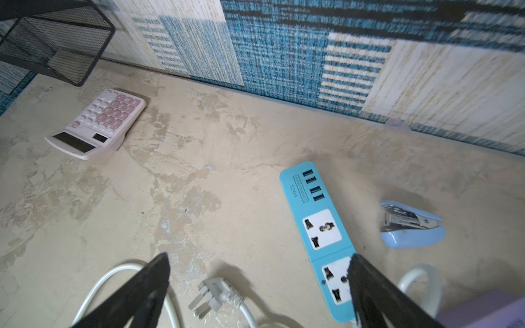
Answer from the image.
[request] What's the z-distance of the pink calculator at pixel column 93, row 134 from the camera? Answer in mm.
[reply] It's about 339 mm away.
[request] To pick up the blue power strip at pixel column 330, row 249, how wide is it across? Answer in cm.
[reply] roughly 4.9 cm
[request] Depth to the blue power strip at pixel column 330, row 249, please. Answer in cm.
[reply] 20.5 cm.
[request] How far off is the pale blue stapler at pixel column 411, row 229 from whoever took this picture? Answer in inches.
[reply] The camera is 8.0 in from the pale blue stapler at pixel column 411, row 229.
